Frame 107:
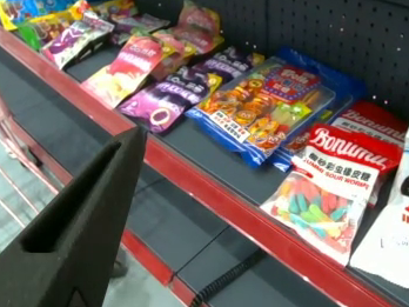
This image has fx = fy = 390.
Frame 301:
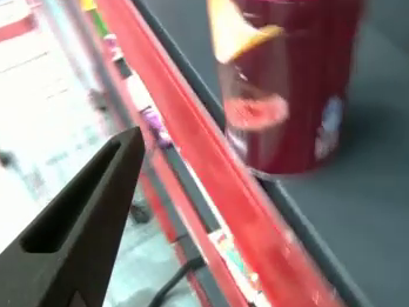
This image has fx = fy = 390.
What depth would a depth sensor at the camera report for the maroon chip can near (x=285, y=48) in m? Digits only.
0.145
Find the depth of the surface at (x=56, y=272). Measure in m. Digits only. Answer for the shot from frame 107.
0.079
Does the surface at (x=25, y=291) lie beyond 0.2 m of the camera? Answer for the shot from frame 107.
no
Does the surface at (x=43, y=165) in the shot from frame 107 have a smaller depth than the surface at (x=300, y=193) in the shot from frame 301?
no
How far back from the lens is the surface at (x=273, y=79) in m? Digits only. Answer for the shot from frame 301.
0.158
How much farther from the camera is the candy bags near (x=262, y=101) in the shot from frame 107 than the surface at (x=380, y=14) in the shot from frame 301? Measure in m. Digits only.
0.311
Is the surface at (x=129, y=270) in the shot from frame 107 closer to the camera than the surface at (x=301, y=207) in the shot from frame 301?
no
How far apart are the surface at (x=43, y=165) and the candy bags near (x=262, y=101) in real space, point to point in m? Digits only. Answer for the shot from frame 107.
0.939
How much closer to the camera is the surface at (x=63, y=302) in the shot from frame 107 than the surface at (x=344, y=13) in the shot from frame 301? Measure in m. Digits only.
0.058
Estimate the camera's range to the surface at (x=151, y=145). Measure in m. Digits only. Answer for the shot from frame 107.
0.611
